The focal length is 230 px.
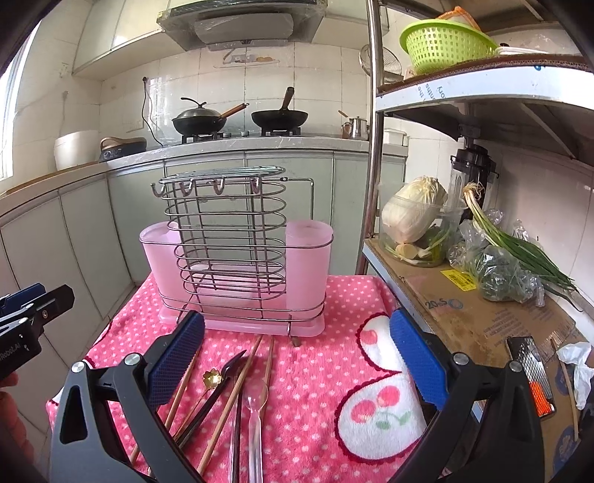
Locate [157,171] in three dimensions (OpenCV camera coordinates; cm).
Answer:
(-66.6, -34.2, 90.1)

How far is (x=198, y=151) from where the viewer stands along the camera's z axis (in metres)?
0.89

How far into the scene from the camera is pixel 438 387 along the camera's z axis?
60 mm

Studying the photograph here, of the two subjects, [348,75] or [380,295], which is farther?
[348,75]

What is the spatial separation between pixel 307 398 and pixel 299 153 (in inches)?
36.67

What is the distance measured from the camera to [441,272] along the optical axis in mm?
443

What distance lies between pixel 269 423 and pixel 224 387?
0.249 feet

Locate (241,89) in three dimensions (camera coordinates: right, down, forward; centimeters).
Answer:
(-37.6, -103.5, 124.8)

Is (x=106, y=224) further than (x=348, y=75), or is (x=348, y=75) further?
(x=348, y=75)

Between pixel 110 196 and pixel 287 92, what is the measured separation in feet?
3.41

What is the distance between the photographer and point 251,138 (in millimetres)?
896

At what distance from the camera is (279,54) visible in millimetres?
1158

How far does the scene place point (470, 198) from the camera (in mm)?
395

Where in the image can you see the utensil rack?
[237,252]

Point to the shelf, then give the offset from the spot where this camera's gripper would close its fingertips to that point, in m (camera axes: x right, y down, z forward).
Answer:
(482, 315), offset (0.323, 0.090, 0.161)

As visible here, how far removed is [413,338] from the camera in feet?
0.28

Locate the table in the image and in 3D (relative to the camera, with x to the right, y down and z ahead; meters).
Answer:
[315, 371], at (0.024, 0.170, 0.272)

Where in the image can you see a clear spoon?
[256, 416]

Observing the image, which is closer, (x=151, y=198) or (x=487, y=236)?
(x=487, y=236)

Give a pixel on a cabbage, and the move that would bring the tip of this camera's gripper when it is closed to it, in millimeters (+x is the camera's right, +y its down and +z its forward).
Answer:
(412, 211), offset (242, -105, 314)

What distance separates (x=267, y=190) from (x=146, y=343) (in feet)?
2.75

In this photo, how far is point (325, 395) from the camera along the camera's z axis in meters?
0.24
